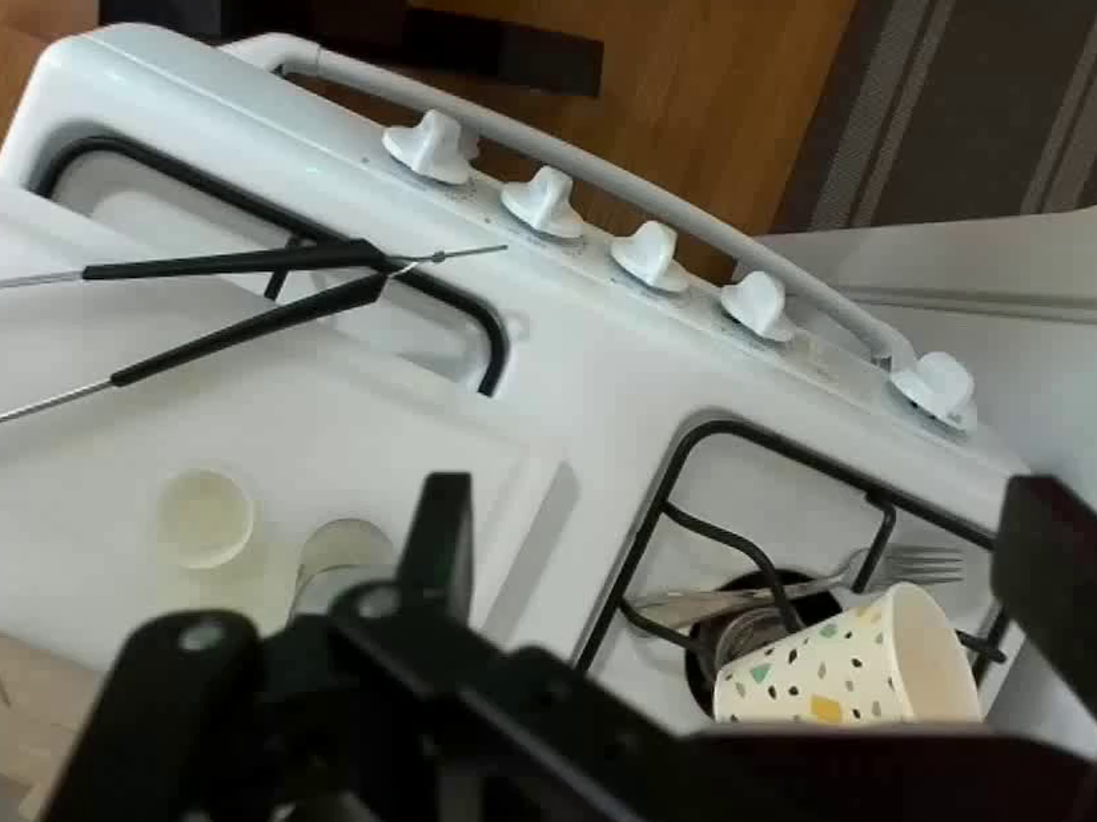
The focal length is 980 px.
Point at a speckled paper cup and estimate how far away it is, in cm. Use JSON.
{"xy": [868, 668], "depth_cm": 44.8}
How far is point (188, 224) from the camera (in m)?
0.476
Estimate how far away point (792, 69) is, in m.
1.489
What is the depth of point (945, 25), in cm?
142.7
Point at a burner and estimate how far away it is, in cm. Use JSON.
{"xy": [732, 635], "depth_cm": 54.9}
